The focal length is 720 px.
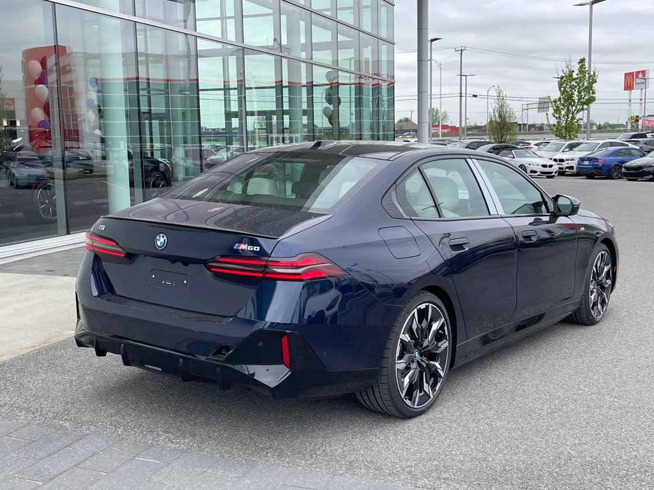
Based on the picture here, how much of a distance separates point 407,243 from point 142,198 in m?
10.3

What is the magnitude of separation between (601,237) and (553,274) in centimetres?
102

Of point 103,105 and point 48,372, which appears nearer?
point 48,372

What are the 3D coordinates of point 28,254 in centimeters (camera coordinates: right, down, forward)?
(-437, 14, 1049)

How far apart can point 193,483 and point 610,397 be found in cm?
262

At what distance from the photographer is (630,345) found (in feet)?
18.1

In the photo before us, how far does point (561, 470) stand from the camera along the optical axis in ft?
11.2

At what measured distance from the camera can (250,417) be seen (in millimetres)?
4074

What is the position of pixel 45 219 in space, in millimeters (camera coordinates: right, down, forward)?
(-4494, -403, 11461)

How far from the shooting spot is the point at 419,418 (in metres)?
4.11

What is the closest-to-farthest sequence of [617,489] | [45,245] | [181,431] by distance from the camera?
[617,489]
[181,431]
[45,245]

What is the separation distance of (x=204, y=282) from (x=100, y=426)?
109 cm

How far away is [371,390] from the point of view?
387cm

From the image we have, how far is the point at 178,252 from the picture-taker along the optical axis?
3.61 metres

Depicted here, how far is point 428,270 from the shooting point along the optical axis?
13.1 ft

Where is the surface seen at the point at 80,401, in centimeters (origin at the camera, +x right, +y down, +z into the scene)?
(-149, 95, 434)

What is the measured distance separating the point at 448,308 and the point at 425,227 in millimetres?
519

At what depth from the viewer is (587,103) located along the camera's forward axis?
1951 inches

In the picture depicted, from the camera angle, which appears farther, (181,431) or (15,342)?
(15,342)

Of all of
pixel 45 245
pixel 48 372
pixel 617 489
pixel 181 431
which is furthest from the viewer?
pixel 45 245

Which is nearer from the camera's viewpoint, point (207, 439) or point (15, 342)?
point (207, 439)

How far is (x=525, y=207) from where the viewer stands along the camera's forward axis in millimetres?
5309

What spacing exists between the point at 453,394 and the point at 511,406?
0.38 meters
